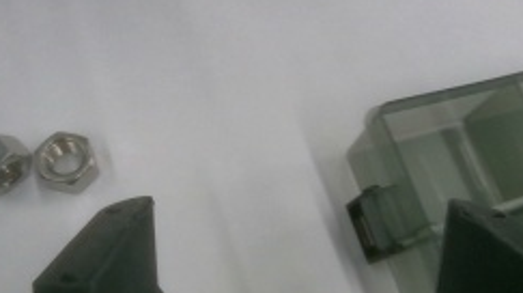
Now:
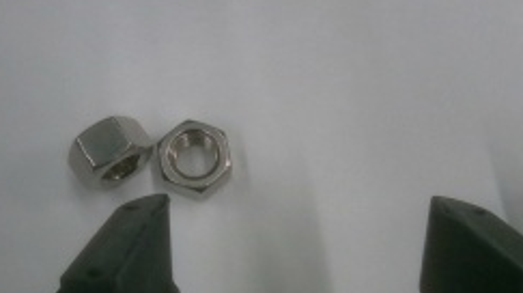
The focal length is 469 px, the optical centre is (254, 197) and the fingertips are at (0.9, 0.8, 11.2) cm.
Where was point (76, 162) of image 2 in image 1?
out of view
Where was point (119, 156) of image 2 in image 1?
[1, 163]
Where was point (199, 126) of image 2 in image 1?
[65, 135]
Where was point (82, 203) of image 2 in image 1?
out of view
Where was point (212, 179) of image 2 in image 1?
[79, 174]
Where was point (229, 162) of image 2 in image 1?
[93, 161]
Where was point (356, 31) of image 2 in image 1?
[188, 51]
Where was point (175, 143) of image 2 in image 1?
[49, 150]
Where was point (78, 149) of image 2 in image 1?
out of view
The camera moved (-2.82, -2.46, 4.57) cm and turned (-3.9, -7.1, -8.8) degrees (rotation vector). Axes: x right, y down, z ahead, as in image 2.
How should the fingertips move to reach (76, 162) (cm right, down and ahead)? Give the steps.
Same point in image 1: out of view, so can't triangulate
Depth ≈ 13.0 cm
Right of the camera = (x − centre x) × depth ÷ focal length = (76 − 254) × 13.0 ÷ 469 = -4.9 cm
Down from the camera = (y − centre y) × depth ÷ focal length = (162 − 197) × 13.0 ÷ 469 = -1.0 cm
Offset = (right, down, depth) − fingertips = (-4.9, -1.0, 13.0) − (0.9, 0.8, 11.2) = (-5.8, -1.8, 1.8) cm
Between the fingers? no
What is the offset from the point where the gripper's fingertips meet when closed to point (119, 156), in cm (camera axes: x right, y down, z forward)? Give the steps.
Same point in image 1: (1, 163)
Lens distortion: small
Without the rotation = (1, 163) rotated by (3.9, 7.1, 8.8) degrees = (79, 101)
Disparity in y = 101 − 156 = -55 px
Pixels from centre = 101 − 197 = -96 px
Depth = (focal length × move down − pixels from centre × move ahead) ÷ disparity = (469 × (-2.46) − (-96) × 4.57) ÷ (-55) = (-1153.74 − (-438.72)) ÷ (-55) = -715.02 ÷ (-55) = 13.0 cm
Right of the camera = (x − centre x) × depth ÷ focal length = (119 − 254) × 13.0 ÷ 469 = -3.7 cm
Down from the camera = (y − centre y) × depth ÷ focal length = (156 − 197) × 13.0 ÷ 469 = -1.1 cm
Offset = (right, down, depth) − fingertips = (-3.7, -1.1, 13.0) − (0.9, 0.8, 11.2) = (-4.6, -1.9, 1.8) cm
Between the fingers? no
